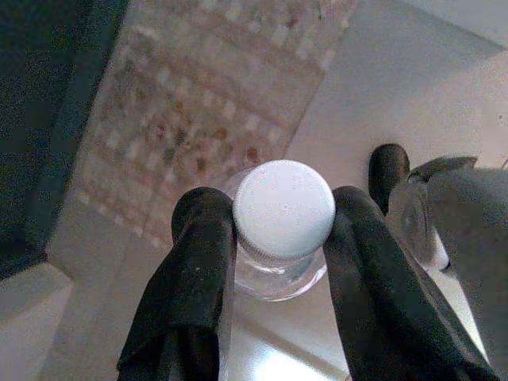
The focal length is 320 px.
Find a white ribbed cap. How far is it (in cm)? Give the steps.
Position in the image: (283, 208)
Endpoints: (233, 211), (334, 211)
Size in the image = 334 - 233 = 101 px
Physical size: about 2.7 cm
Depth = focal length * physical size / size in the image = 320 * 2.7 / 101 = 8.6 cm
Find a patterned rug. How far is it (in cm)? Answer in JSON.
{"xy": [207, 111], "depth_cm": 65.7}
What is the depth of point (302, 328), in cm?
70.6
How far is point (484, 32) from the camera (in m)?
0.522
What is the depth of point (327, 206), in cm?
8.8
